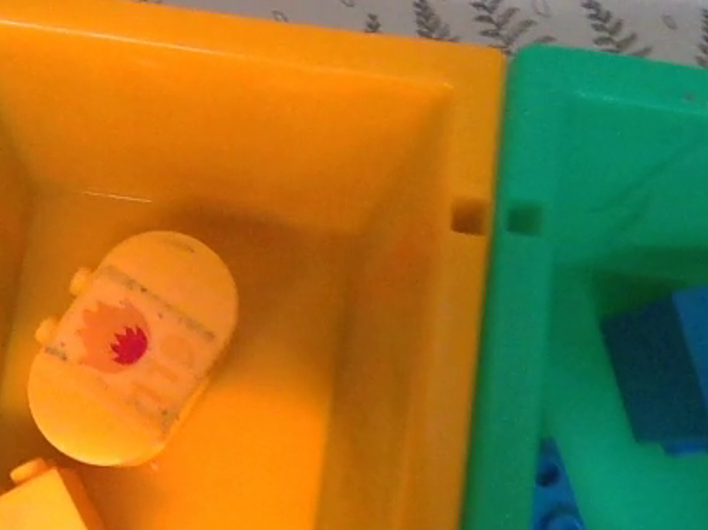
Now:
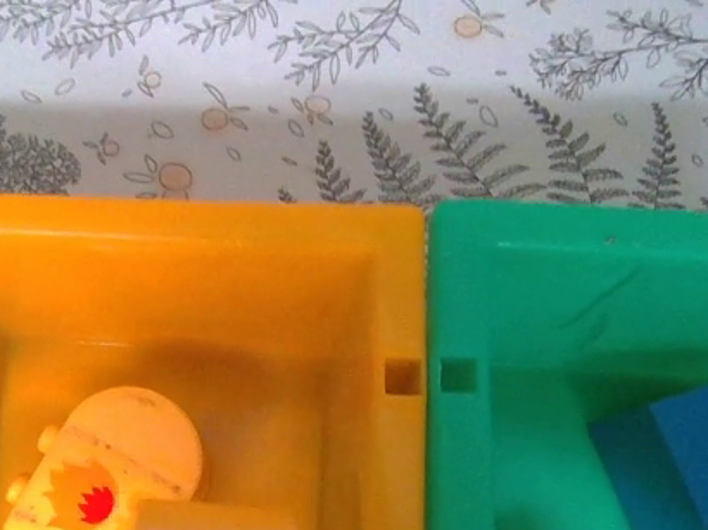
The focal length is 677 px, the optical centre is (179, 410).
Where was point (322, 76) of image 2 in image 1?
out of view
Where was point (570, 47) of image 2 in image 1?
out of view
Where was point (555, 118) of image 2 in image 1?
[606, 14]
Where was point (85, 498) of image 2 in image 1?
[118, 338]
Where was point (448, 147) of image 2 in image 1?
[496, 33]
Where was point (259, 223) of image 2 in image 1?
[338, 51]
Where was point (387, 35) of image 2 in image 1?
out of view
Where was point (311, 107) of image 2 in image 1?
out of view
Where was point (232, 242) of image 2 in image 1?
[308, 68]
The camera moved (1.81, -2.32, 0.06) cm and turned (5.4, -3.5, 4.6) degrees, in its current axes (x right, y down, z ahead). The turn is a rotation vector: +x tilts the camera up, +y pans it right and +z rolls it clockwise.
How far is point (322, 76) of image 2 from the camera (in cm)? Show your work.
Same point in image 1: out of view, so can't triangulate
Depth ≈ 22.4 cm
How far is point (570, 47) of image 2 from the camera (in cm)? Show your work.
Same point in image 1: out of view, so can't triangulate
Depth ≈ 21.7 cm
